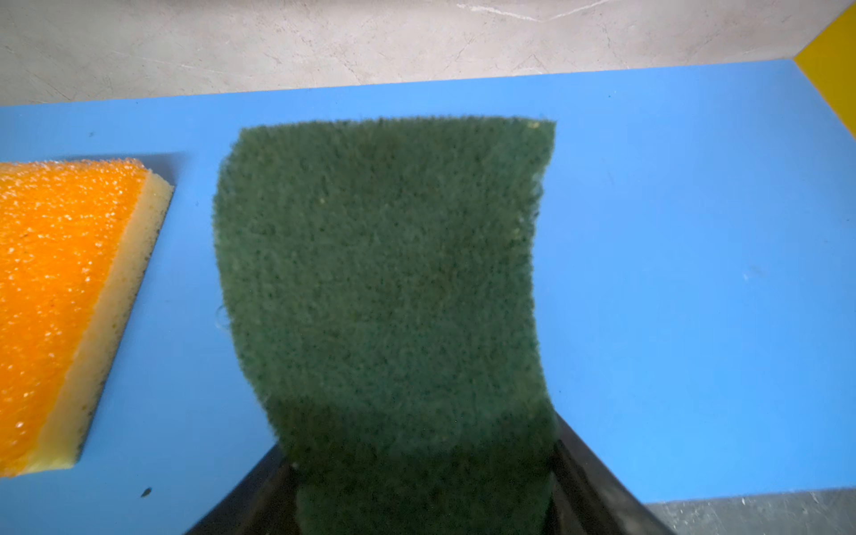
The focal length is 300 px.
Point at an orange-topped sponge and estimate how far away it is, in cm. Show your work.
Location: (81, 212)
Edges: (86, 161), (86, 434)
Apparent size = 434 - 161 = 273 px
Actual size: about 11.1 cm
Depth = focal length * actual size / apparent size = 300 * 11.1 / 273 = 12.2 cm
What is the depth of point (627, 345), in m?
0.123
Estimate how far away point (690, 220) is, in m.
0.144
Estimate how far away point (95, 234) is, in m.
0.126
